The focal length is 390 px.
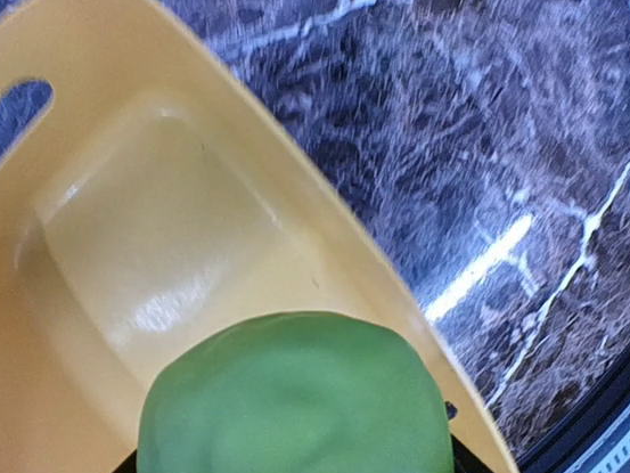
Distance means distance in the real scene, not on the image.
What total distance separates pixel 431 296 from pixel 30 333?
0.845ft

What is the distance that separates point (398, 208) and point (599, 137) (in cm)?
17.0

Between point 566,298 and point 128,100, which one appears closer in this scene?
point 128,100

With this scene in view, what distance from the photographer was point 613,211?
233 mm

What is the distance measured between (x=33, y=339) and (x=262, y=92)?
0.214 meters

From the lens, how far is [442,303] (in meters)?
0.233

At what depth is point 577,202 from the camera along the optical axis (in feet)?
0.759

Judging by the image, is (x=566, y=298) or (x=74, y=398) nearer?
(x=74, y=398)

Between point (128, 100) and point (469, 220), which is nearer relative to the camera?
point (128, 100)

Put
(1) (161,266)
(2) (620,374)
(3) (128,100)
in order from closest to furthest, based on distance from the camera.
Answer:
(3) (128,100)
(1) (161,266)
(2) (620,374)

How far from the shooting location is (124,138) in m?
0.213

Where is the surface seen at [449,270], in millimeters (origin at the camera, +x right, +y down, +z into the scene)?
(83, 21, 231)

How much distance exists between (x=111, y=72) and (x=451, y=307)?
235mm

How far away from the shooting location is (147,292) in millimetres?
221

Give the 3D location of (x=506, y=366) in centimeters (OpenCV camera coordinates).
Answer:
(13.3, 8.8, 23.8)

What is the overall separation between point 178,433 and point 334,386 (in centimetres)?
2.8

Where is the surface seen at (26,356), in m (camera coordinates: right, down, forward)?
(-0.178, 0.074, 0.188)

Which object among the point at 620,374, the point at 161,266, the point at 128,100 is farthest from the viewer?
the point at 620,374

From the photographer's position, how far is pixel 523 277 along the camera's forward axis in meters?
0.234

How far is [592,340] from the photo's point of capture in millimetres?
240

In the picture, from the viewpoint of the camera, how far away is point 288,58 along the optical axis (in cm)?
21.8

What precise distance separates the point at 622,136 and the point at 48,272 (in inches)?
16.69

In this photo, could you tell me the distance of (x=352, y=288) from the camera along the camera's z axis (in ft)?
0.738
